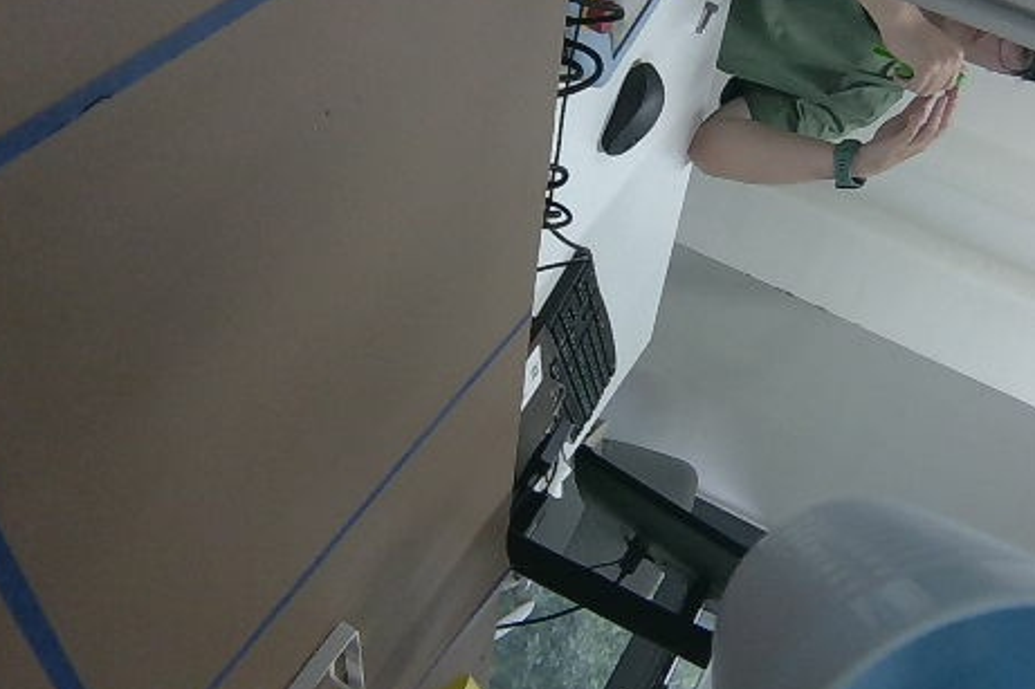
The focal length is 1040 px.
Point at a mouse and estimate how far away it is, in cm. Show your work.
Position in the image: (640, 95)
Edges: (619, 152), (653, 67)
Size in pixels = sqrt((653 - 619)^2 + (152 - 67)^2) = 92 px
Real size ≈ 10.1 cm
Depth = focal length * real size / size in pixels = 1040 * 10.1 / 92 = 114.2 cm
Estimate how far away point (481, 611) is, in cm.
106.7
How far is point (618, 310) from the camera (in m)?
1.527
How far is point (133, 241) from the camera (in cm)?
36.6
